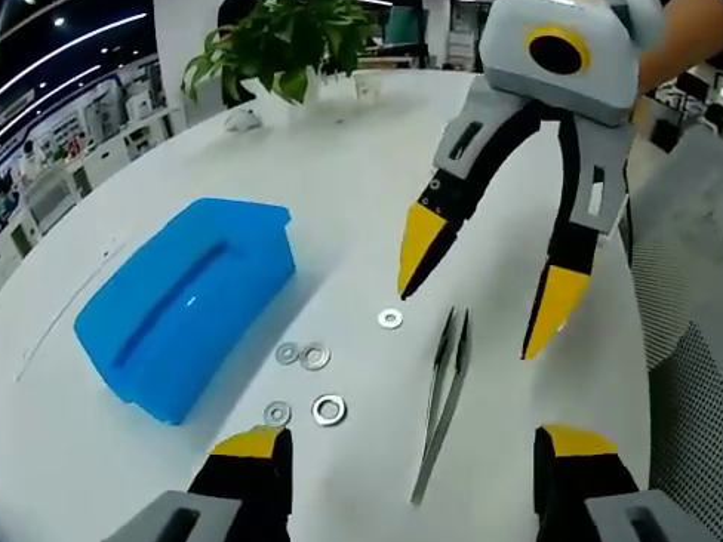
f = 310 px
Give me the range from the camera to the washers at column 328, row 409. 15.9 cm.
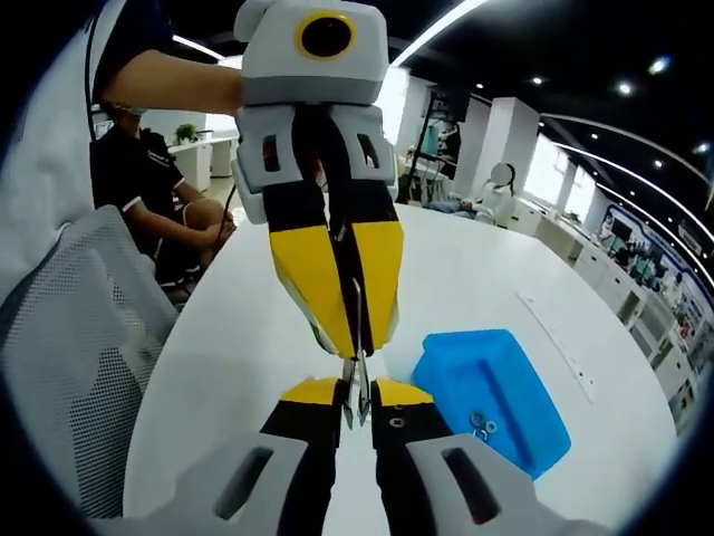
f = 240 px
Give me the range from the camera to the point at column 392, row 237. 8.7 cm.
